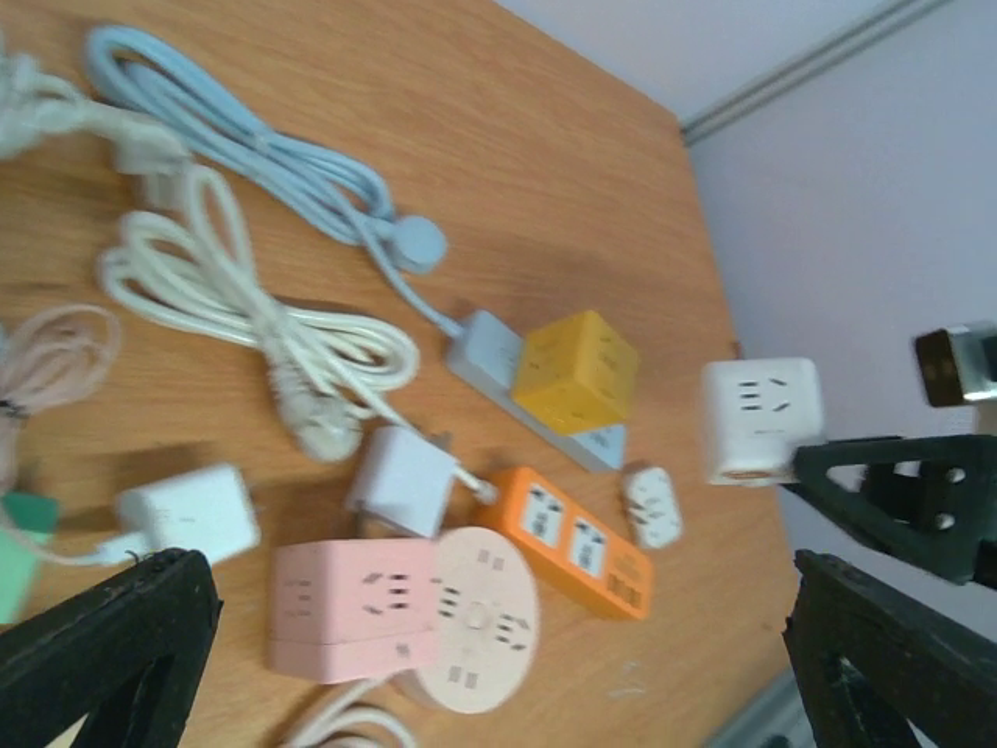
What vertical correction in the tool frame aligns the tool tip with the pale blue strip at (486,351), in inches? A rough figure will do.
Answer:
Down: 4in.
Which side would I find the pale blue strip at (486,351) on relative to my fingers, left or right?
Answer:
Left.
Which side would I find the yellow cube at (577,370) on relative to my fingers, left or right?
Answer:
Right.
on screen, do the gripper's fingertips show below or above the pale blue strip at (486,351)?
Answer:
Below.
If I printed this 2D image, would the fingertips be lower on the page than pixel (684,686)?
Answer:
No.
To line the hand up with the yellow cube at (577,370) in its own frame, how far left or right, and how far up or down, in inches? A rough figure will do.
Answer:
Right: 2in and down: 4in.
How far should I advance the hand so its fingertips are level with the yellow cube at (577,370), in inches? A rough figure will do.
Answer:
11in.
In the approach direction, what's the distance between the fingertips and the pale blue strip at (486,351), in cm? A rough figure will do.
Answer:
31cm.
